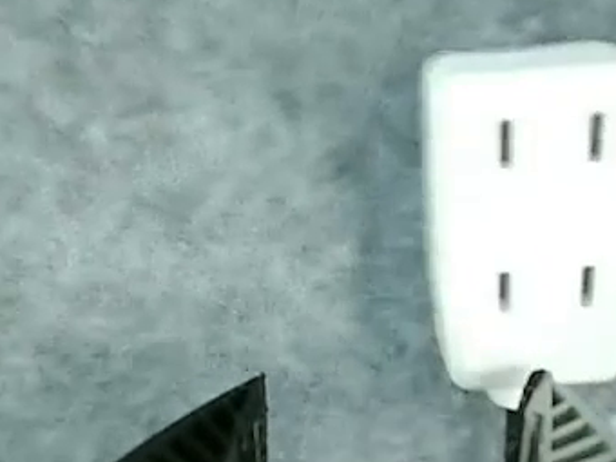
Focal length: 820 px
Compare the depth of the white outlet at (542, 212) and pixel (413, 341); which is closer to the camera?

white outlet at (542, 212)

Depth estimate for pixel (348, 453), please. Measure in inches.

6.0

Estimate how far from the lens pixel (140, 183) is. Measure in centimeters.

13.1

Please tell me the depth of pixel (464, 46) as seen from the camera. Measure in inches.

4.8

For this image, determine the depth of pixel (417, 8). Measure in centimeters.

11.9

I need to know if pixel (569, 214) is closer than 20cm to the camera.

yes

